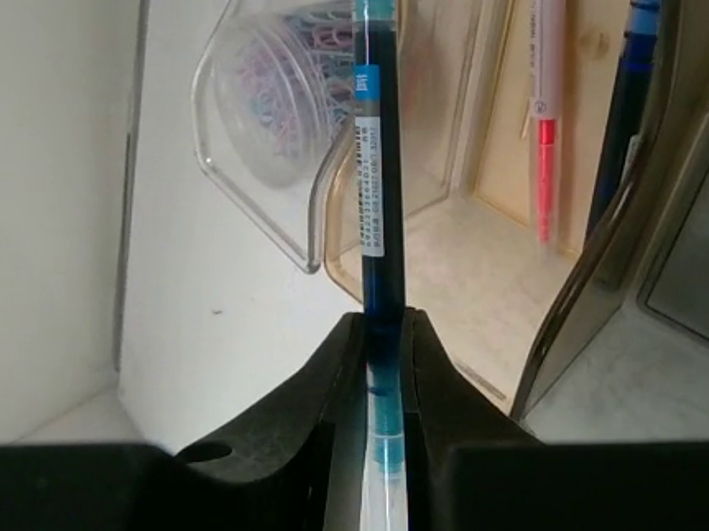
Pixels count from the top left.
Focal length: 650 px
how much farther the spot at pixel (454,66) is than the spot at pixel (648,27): 5.9 centimeters.
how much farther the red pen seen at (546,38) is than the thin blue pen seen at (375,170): 5.1 centimeters.
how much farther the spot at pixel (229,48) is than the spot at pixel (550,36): 4.0 centimeters.
